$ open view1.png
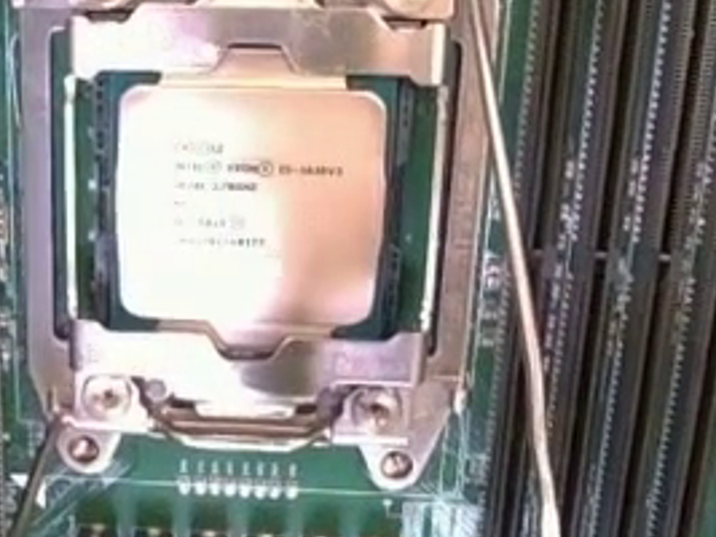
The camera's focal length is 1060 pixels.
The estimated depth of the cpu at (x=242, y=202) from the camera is 169 mm.
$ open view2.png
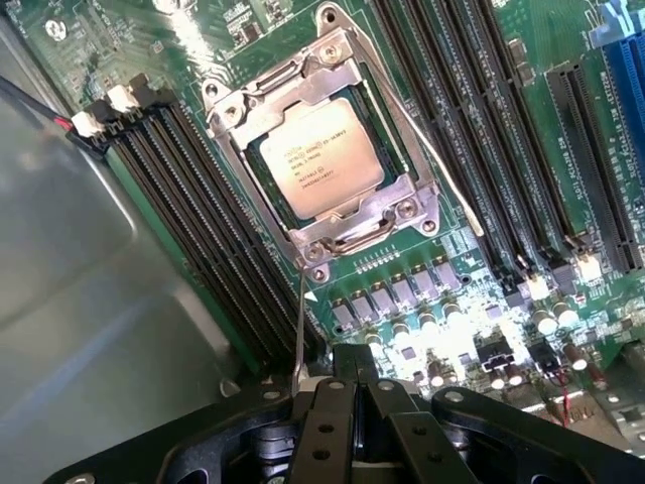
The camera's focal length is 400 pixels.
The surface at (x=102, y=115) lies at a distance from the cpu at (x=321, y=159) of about 89 mm.
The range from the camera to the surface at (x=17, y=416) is 111 mm.
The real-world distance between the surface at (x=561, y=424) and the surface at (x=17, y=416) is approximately 216 mm.
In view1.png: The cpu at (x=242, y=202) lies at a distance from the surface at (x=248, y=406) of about 36 mm.
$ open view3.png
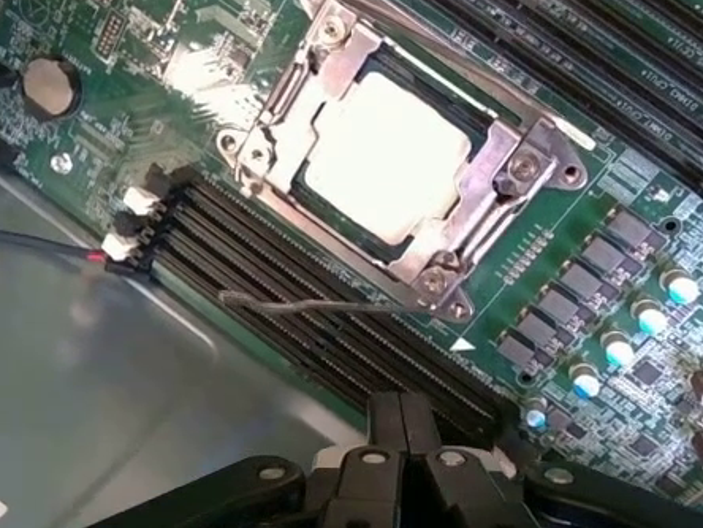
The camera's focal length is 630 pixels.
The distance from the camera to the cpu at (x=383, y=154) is 188 mm.
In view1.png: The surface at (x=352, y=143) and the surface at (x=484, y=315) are 38 mm apart.
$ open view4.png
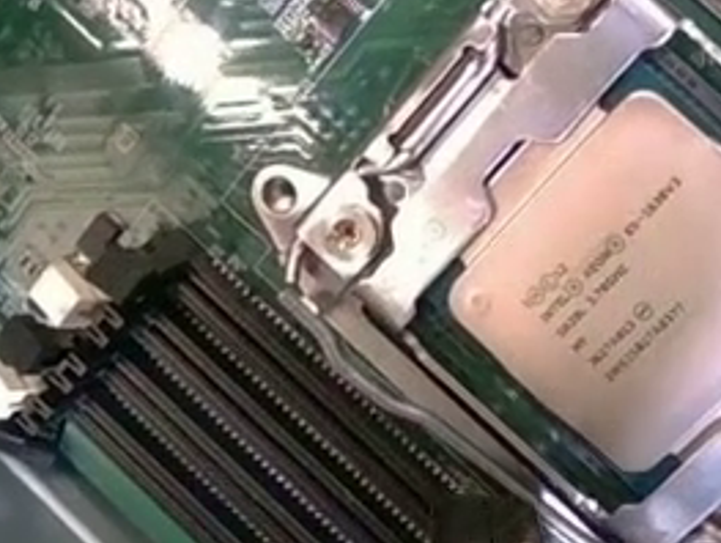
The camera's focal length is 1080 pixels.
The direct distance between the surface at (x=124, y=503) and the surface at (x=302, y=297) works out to 50 mm.
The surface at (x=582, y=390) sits 150 mm from the camera.
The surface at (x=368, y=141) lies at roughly 160 mm from the camera.
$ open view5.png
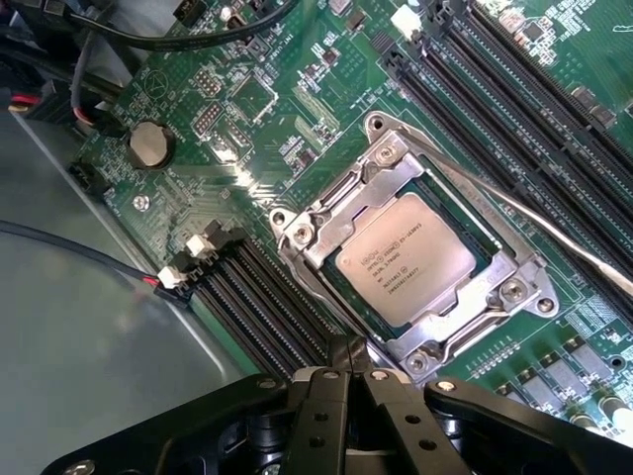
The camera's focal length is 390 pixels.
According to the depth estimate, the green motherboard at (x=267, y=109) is 164 mm from the camera.
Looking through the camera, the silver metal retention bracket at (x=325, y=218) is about 160 mm away.
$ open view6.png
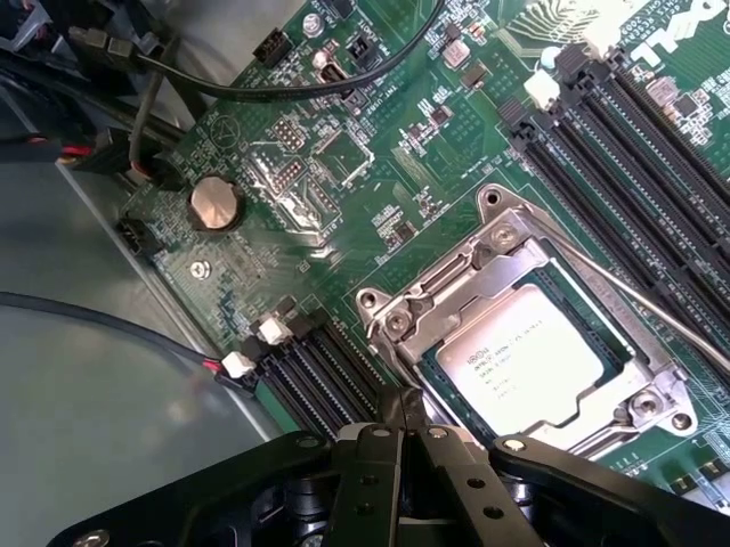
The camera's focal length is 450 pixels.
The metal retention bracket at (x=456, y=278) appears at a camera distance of 151 mm.
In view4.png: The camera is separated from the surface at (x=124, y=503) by 184 mm.
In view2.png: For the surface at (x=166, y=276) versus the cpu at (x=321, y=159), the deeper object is the surface at (x=166, y=276).
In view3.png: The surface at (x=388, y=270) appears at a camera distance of 203 mm.
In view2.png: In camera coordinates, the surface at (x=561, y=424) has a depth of 186 mm.
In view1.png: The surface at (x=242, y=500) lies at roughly 191 mm from the camera.
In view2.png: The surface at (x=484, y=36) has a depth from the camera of 145 mm.
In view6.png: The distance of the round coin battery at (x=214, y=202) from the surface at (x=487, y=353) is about 114 mm.
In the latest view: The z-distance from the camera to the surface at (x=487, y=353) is 149 mm.
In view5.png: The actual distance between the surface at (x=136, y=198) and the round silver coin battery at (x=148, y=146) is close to 26 mm.
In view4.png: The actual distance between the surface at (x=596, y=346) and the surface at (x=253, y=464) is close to 61 mm.
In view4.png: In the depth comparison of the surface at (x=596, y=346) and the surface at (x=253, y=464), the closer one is the surface at (x=596, y=346).
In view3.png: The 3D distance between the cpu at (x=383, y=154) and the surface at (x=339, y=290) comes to 52 mm.
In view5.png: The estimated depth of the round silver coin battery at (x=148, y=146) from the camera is 176 mm.
